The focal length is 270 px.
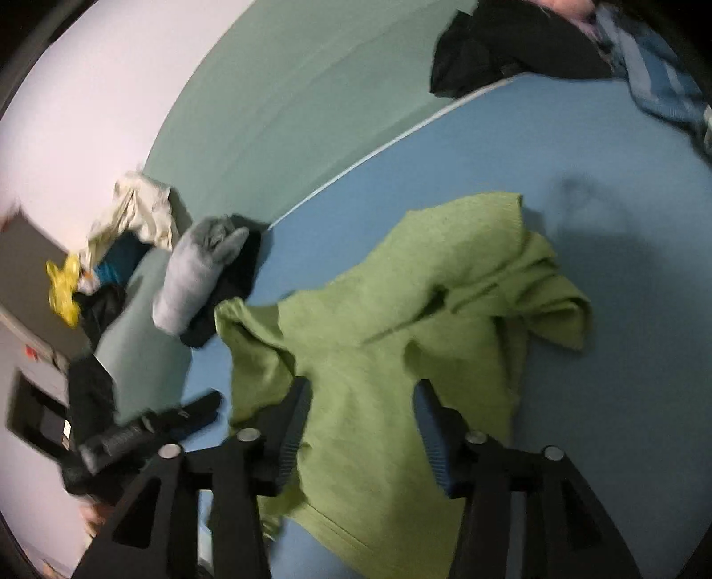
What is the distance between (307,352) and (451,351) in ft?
0.43

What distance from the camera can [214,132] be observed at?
40.4 centimetres

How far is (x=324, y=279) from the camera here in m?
0.31

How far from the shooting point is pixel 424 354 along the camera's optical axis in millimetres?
170

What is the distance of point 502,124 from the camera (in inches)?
9.45

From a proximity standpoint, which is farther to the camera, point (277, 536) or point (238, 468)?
point (277, 536)

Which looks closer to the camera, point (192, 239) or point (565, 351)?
point (565, 351)

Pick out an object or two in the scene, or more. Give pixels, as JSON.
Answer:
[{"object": "blue table", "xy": [601, 187]}]

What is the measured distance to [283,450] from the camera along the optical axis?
7.5cm

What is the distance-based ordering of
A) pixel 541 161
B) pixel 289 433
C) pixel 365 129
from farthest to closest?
pixel 365 129 > pixel 541 161 > pixel 289 433

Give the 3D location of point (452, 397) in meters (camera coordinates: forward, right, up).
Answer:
(0.145, 0.055, -0.051)

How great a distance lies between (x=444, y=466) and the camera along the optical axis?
0.07 meters

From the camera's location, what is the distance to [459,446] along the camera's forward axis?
73mm

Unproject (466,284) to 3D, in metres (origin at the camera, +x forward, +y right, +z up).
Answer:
(0.167, 0.071, 0.015)

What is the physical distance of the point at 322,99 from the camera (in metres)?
0.36

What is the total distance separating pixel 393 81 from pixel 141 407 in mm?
754

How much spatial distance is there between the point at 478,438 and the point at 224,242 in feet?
1.51

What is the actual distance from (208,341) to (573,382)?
54.8cm
